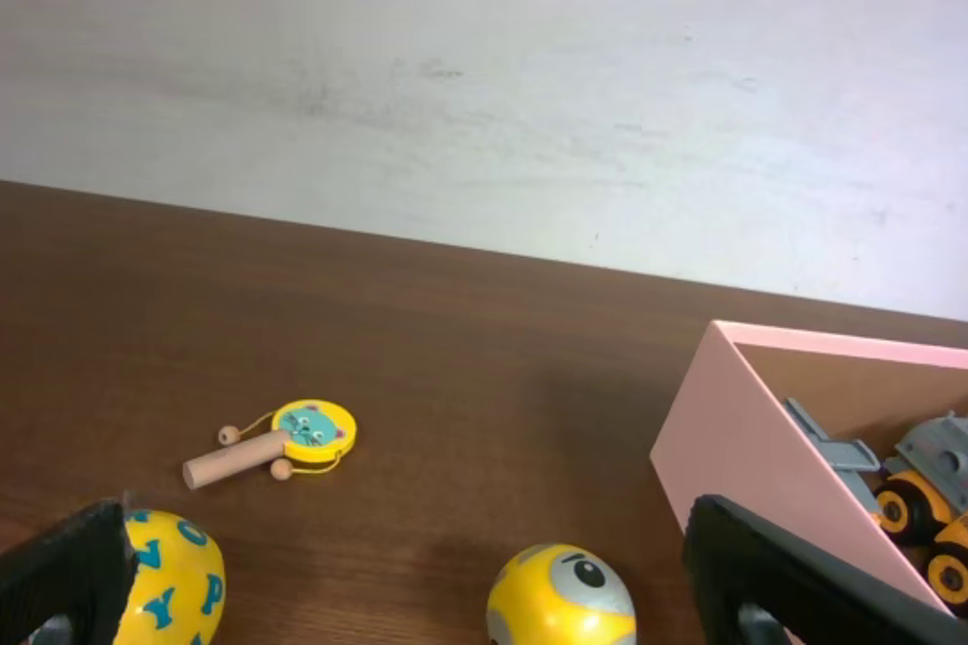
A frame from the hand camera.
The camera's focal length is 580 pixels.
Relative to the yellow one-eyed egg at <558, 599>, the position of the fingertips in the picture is higher.
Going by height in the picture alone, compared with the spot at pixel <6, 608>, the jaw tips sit higher.
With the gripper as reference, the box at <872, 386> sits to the right.
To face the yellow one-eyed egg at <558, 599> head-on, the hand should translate 5.4 cm right and 11.5 cm down.
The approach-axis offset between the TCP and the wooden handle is 17.3 cm.
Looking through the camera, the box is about 33.4 cm away.
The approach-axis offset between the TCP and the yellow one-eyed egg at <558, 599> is 7.8 cm.
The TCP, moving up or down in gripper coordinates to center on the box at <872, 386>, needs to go 10.7 cm down.
